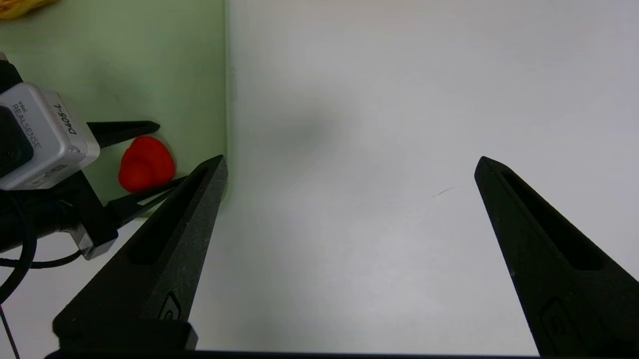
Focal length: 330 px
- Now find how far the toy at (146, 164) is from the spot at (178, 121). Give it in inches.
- 2.0 in
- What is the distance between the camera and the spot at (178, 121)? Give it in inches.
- 12.0 in
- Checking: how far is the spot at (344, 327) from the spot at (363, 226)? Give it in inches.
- 3.9 in
